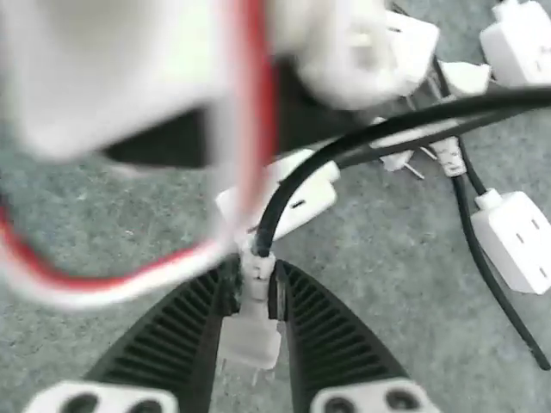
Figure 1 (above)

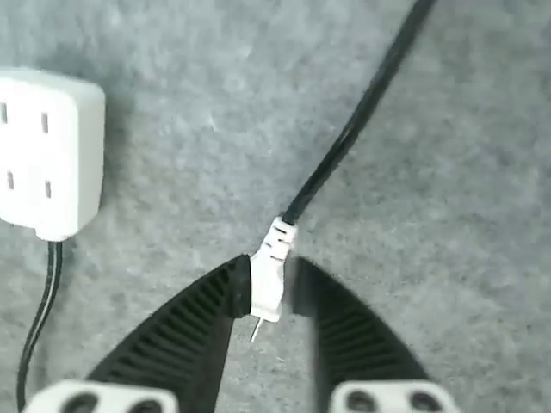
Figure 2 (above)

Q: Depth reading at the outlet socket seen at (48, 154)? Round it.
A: 12 cm, roughly.
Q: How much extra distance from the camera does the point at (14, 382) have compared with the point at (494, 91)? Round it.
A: I'd say 5 cm.
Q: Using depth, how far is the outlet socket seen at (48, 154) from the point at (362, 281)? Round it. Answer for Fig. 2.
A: My estimate is 13 cm.
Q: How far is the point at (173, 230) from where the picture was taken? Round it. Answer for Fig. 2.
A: 16 cm or so.
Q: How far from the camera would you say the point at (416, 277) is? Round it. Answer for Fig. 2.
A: Somewhere near 16 cm.
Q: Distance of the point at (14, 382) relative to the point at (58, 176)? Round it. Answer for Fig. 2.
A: Best guess: 13 cm.
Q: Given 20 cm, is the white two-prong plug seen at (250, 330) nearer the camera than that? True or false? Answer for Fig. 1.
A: true
